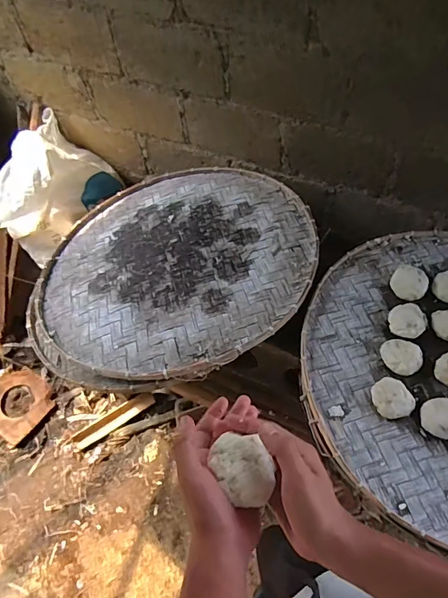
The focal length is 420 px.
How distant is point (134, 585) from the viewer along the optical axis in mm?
1210

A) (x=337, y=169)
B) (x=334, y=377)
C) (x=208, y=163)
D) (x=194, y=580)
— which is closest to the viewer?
(x=194, y=580)

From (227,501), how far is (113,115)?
1308 mm

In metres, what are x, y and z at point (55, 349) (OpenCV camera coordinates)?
(-0.382, 0.117, 0.977)

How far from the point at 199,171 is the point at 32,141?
49.4 centimetres

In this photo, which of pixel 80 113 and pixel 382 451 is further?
pixel 80 113

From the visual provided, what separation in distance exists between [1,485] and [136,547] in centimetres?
50.9

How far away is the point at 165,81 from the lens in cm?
119.8

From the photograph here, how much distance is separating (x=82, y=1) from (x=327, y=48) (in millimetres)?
638

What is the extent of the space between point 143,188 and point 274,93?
19.00 inches

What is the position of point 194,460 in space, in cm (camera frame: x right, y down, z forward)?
(-2.7, 15.3, 39.5)

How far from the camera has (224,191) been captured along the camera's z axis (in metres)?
1.21

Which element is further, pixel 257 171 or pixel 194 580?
pixel 257 171

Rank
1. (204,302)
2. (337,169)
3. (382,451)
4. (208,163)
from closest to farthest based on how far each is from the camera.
(382,451) → (204,302) → (337,169) → (208,163)

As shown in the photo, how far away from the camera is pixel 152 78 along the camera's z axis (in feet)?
3.95

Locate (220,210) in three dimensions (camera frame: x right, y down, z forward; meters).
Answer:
(-0.006, -0.237, 1.149)

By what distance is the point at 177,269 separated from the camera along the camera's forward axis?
1.03 meters

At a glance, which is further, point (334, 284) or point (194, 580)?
point (334, 284)

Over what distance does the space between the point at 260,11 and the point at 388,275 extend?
2.115 feet

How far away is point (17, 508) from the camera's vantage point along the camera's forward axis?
4.444 ft

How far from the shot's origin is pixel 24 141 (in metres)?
1.30

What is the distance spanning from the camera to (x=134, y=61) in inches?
46.75

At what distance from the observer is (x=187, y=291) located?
982 millimetres
